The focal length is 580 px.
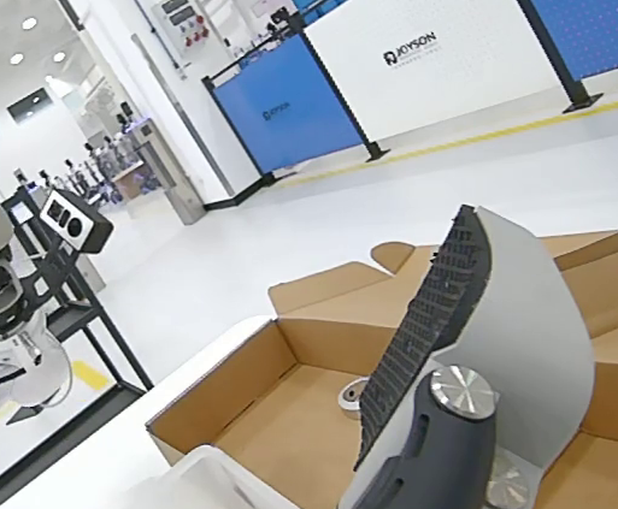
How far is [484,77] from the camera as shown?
3254 millimetres

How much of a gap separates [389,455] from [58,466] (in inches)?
34.20

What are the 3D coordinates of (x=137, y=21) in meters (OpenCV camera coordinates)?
(-1.085, -1.508, 3.500)

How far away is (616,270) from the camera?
500 mm

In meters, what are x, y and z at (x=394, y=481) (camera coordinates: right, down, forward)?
(0.010, 0.028, 0.079)

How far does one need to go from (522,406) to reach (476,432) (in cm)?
1.3

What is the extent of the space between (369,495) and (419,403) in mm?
14

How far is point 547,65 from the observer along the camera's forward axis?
303.0 cm

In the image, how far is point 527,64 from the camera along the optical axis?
3083 mm

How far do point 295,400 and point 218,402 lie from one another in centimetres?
8.6

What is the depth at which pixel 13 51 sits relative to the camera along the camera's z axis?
5.38m

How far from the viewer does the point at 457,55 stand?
10.706ft

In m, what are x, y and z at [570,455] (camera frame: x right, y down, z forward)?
(0.175, 0.137, 0.463)

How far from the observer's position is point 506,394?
0.313 ft

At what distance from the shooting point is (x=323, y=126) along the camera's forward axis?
162.13 inches

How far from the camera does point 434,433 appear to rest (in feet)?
0.28

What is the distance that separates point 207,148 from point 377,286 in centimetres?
373.8

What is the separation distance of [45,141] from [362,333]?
17.913 ft
